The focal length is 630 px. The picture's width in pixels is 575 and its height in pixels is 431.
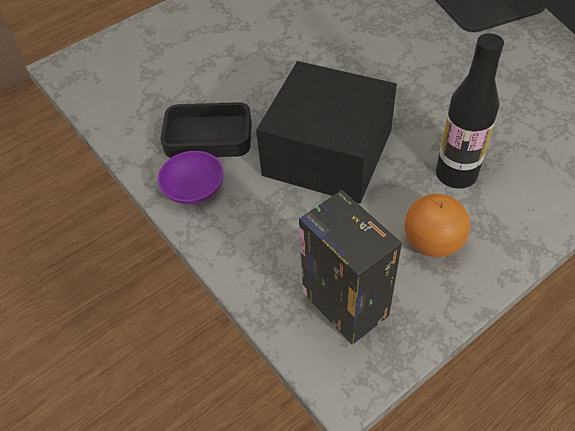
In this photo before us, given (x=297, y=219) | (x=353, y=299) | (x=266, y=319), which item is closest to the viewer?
(x=353, y=299)

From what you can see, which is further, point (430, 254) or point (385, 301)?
point (430, 254)

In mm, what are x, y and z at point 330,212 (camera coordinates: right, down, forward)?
(46, -3, 670)

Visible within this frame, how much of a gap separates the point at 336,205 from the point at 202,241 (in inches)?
9.82

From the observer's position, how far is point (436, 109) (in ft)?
3.22

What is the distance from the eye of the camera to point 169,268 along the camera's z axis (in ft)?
6.24

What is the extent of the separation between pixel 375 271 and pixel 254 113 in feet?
1.44

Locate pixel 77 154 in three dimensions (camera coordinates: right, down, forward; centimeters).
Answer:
(-74.1, -21.7, 220.6)

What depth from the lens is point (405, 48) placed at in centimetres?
107.4

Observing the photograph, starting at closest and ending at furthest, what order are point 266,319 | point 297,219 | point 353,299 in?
point 353,299 < point 266,319 < point 297,219

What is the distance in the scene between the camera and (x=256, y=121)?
98.6cm

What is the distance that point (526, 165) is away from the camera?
0.91 m

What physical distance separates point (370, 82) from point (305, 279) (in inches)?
12.13

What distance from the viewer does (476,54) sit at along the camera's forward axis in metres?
0.73

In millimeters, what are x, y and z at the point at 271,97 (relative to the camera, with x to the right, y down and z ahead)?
(-26, -192, 1017)

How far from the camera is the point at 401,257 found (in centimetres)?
82.2

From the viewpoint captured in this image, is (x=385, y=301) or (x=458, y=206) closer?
(x=385, y=301)

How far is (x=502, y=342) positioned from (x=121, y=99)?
1.22m

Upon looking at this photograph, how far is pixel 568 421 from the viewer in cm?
157.2

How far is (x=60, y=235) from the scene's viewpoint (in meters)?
2.00

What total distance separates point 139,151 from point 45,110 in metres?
1.58

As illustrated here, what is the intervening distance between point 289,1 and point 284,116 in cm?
41.5
